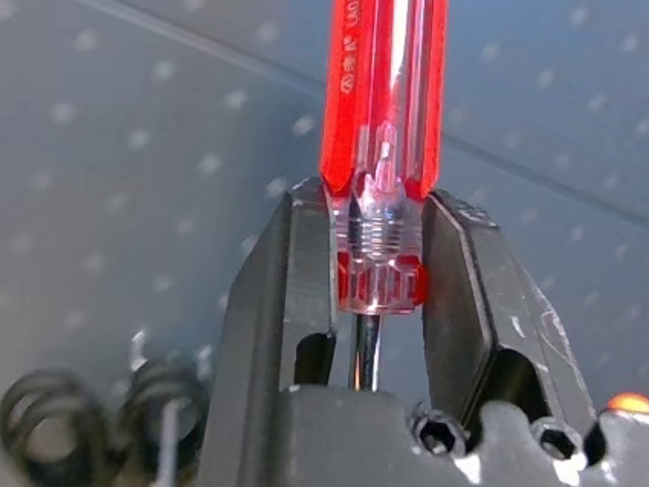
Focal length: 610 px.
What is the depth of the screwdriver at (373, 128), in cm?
12.6
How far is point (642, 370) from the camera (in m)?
0.275
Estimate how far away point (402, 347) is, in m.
0.244
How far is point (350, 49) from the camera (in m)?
0.123
